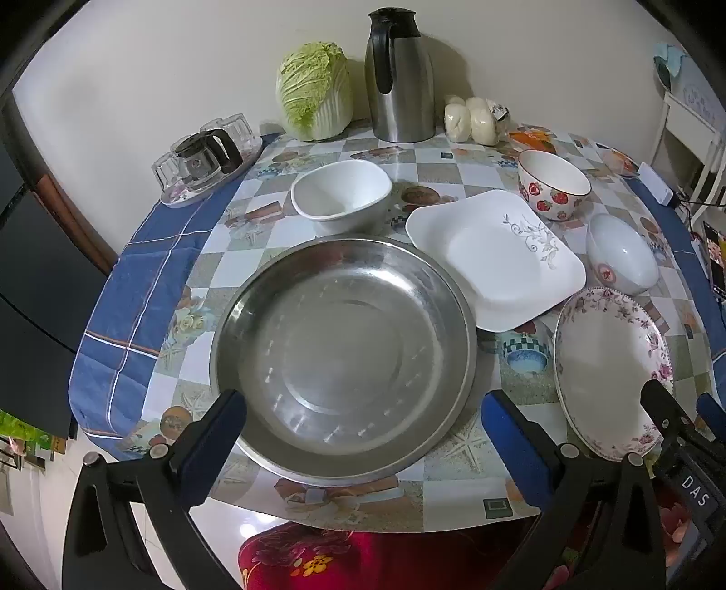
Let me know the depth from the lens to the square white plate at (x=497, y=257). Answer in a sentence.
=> The square white plate at (x=497, y=257) appears at a camera distance of 27.8 cm.
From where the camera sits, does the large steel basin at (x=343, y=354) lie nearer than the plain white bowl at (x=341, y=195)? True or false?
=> true
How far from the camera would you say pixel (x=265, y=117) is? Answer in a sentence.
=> Relative to the camera, pixel (x=265, y=117) sits at a depth of 53.2 cm.
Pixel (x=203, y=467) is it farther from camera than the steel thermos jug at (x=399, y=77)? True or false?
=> false
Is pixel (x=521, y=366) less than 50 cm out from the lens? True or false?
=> true
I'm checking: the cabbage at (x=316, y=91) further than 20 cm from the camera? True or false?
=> true
